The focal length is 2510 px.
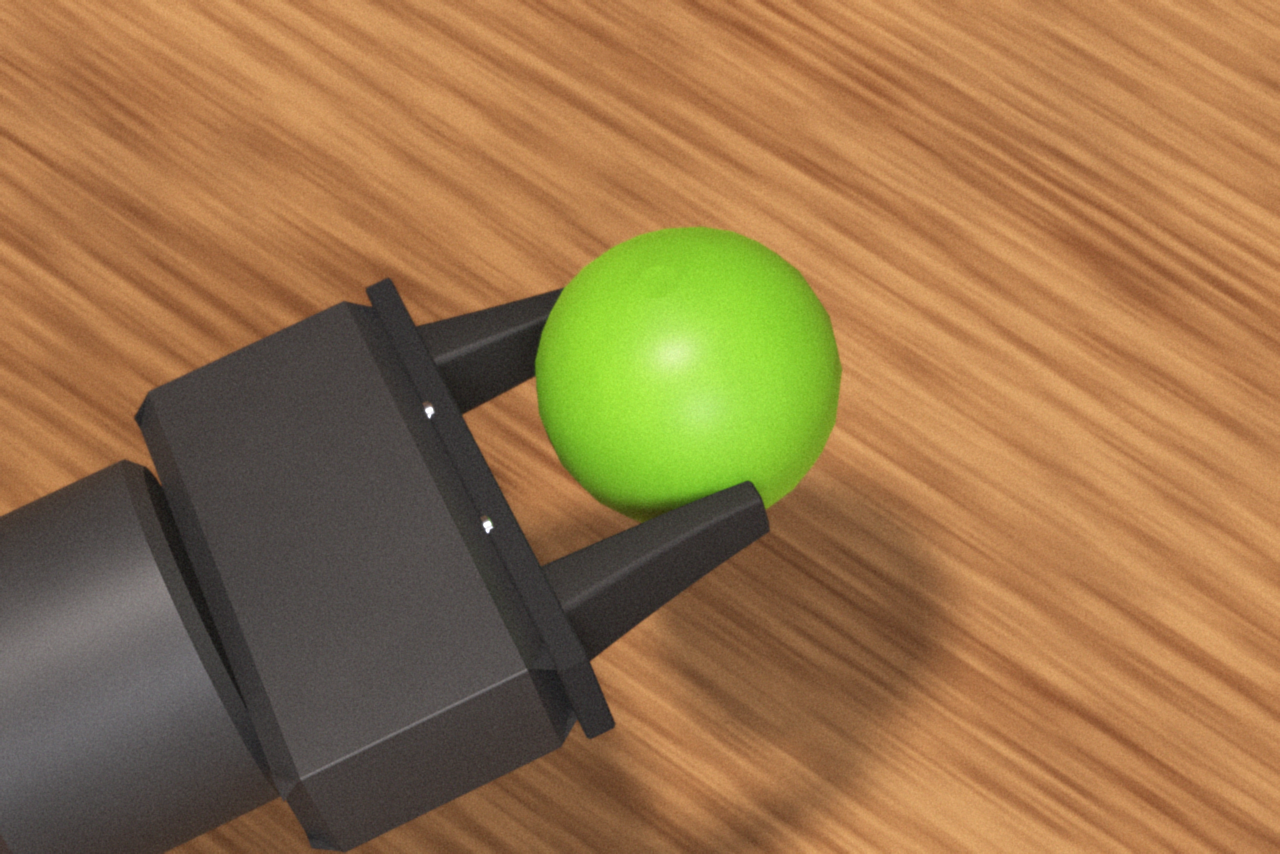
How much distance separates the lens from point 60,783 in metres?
0.452

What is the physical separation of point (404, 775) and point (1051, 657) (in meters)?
0.195

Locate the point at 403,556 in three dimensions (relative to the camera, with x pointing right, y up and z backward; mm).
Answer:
(-44, -24, -471)

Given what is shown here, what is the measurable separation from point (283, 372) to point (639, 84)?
0.171 meters

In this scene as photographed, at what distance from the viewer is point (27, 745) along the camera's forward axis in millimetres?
449

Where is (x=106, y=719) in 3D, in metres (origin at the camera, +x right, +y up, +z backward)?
(-0.096, -0.052, -0.451)

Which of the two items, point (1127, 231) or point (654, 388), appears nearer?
point (654, 388)

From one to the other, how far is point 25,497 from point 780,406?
0.235m

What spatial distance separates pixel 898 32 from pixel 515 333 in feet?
0.593

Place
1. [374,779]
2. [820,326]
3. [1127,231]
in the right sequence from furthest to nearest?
[1127,231] → [820,326] → [374,779]

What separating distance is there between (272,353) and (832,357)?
116mm

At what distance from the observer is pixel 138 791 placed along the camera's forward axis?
457 millimetres

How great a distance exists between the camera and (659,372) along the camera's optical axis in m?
0.466

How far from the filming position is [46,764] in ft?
1.477

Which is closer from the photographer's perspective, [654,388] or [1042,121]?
[654,388]

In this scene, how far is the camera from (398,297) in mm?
519

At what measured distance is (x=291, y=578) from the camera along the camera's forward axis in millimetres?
474

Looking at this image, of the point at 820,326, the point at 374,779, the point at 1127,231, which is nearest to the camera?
the point at 374,779

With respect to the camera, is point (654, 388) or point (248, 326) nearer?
point (654, 388)

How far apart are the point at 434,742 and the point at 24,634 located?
76mm

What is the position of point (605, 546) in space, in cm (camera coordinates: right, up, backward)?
(-0.6, -2.2, -46.7)

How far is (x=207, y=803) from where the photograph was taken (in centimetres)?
46.7

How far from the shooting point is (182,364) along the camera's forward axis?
0.630 metres
